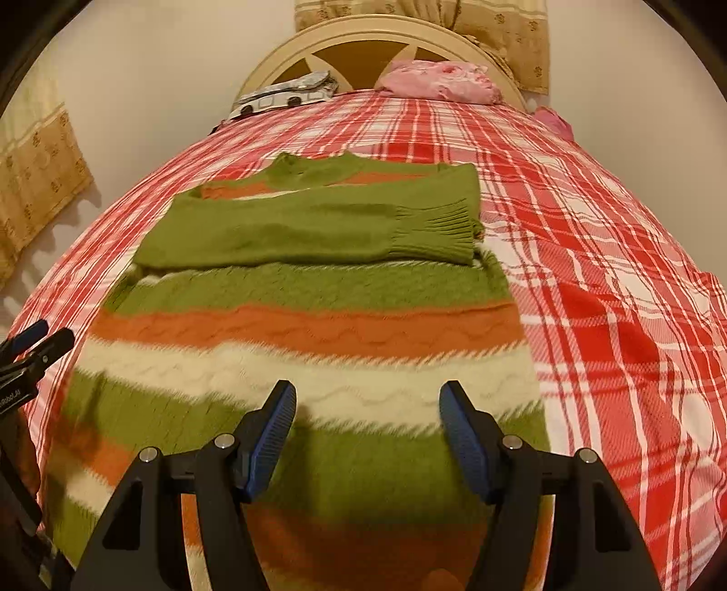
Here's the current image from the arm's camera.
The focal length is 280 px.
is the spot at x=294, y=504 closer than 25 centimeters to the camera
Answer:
Yes
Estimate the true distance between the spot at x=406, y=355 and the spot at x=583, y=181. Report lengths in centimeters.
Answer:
Approx. 47.6 centimeters
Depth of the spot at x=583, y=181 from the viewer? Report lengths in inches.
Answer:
Approx. 13.2 inches
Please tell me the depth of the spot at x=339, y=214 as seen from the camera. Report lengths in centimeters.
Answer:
Approx. 23.8 centimeters
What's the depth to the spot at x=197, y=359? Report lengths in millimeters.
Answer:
Approx. 154 millimeters
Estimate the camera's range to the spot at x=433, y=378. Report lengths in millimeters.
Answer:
Approx. 135 millimeters
